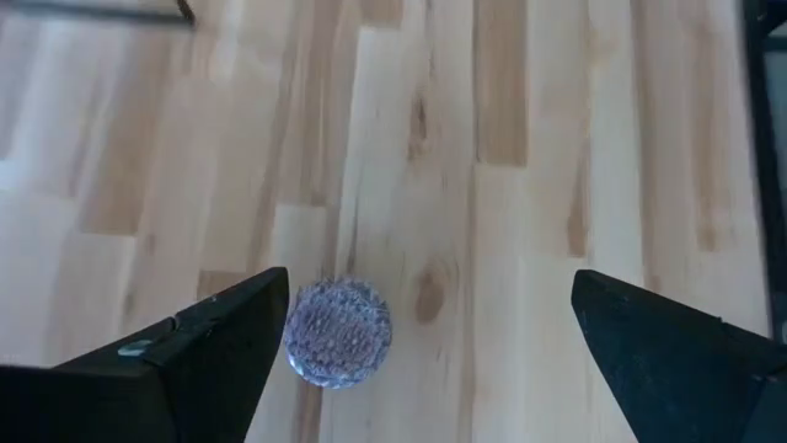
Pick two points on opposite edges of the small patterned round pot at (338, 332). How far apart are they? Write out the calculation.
True size ≈ 6.0 cm
Opposite edges: (337, 278), (337, 388)
Size in the image = 388 - 278 = 110 px
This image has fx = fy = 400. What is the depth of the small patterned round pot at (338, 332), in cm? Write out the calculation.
Distance from the camera = focal length * true size / size in the image = 400 * 6.0 / 110 = 21.8 cm
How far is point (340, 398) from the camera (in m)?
0.252
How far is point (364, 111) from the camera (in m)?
0.298
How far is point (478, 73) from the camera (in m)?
0.313
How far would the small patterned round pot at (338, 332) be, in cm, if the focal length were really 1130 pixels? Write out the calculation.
Distance from the camera = focal length * true size / size in the image = 1130 * 6.0 / 110 = 61.6 cm
